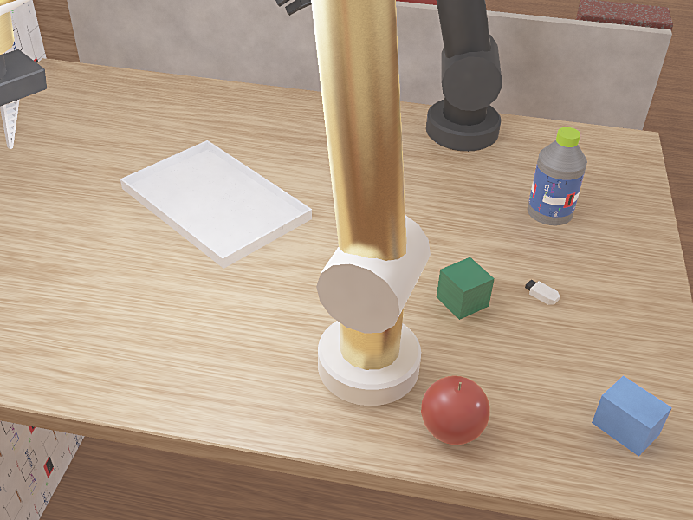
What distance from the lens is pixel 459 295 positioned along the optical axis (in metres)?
0.956

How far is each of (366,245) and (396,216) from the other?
0.040m

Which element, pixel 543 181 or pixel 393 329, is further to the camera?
pixel 543 181

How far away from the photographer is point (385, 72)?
652mm

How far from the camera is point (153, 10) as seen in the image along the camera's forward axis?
1540 mm

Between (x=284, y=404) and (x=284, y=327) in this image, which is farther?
(x=284, y=327)

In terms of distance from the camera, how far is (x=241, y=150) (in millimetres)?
1250

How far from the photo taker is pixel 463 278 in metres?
0.963

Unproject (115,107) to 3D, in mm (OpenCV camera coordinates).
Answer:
(-391, -259, 1341)

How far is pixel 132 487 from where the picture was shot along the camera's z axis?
5.868ft

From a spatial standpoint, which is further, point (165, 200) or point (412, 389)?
point (165, 200)

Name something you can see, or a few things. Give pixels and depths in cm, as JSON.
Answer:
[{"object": "cube", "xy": [464, 288], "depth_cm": 95.0}, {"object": "bottle", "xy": [558, 179], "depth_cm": 107.5}]

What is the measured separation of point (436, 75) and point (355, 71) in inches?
35.73

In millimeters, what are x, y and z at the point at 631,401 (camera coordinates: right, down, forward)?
(298, 148, 826)

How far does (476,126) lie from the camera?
1.256m

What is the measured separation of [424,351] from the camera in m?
0.934

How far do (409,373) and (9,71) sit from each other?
0.552m

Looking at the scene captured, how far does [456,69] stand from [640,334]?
0.475 metres
